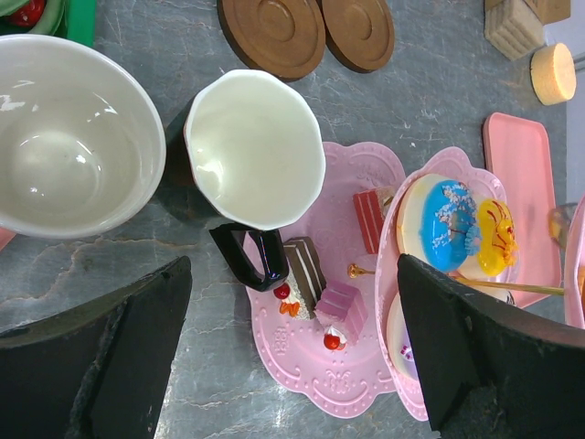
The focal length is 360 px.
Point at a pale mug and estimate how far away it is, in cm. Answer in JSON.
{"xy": [69, 137], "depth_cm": 22.5}
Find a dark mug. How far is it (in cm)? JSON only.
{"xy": [256, 151], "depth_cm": 24.4}
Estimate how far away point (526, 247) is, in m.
0.601
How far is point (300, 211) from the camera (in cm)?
19.8
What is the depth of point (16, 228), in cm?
13.4
